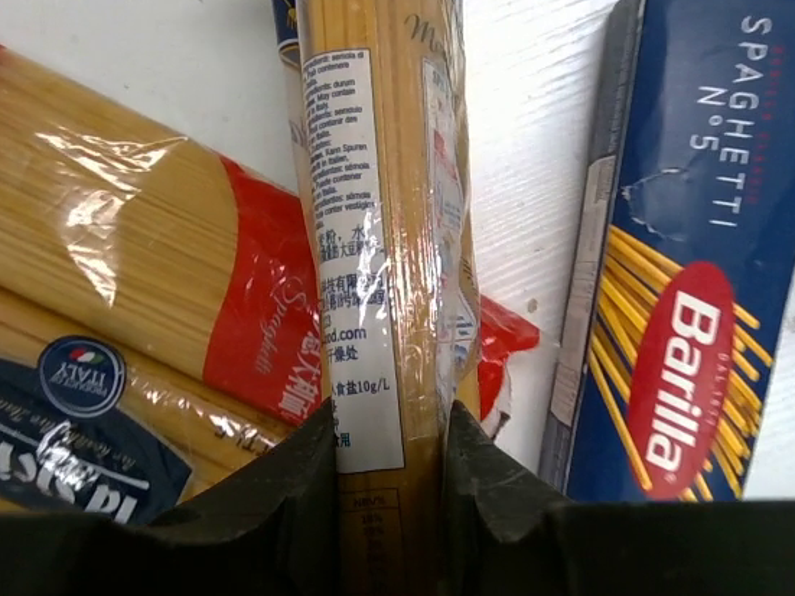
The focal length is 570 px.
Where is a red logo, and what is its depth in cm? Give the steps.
Pixel: (680, 378)
Edges: (634, 374), (725, 387)
Size in pixels = sqrt((725 - 634)**2 + (387 - 374)**2) = 92 px
Physical size ~ 3.2 cm
Depth = focal length * physical size / size in pixels = 570 * 3.2 / 92 = 19.8 cm
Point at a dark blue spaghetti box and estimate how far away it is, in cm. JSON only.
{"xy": [719, 85], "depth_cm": 18.3}
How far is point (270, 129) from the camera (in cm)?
21.8
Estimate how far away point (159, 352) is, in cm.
20.3
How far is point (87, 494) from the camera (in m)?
0.203
